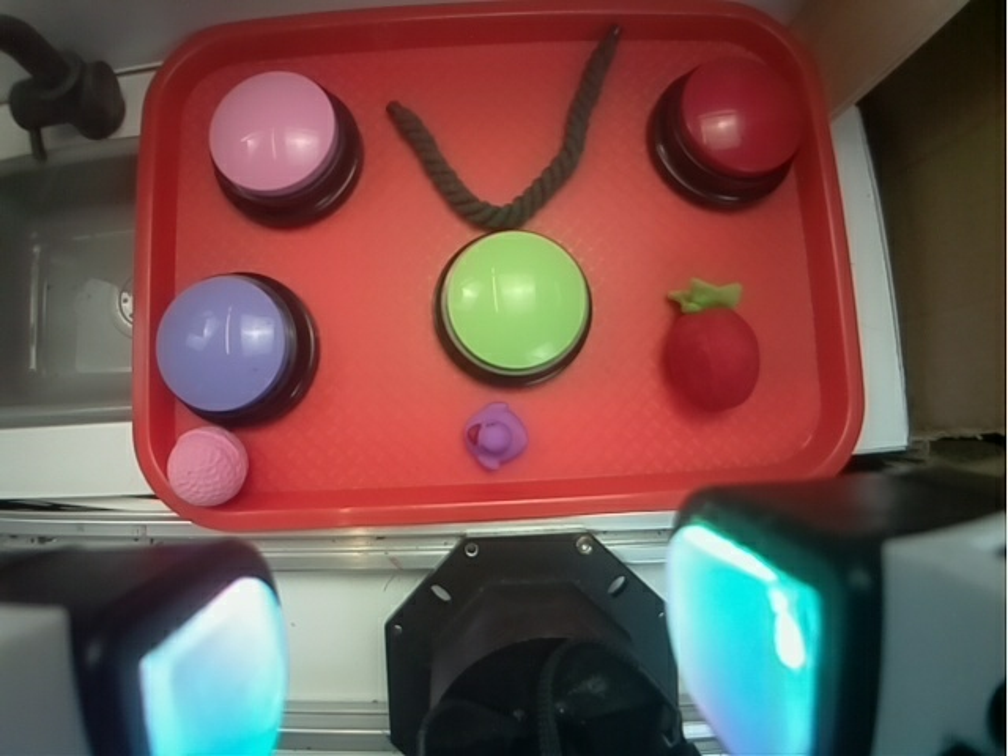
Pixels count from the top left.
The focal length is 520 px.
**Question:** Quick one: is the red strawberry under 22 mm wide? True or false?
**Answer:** False.

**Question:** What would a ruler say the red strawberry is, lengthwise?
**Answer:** Approximately 69 mm.

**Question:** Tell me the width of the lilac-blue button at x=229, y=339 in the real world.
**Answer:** Looks like 82 mm.

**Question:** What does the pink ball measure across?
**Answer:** About 42 mm.

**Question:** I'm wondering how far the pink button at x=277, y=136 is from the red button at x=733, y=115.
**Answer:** About 251 mm apart.

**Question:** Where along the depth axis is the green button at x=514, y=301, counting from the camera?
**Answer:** Roughly 276 mm from the viewpoint.

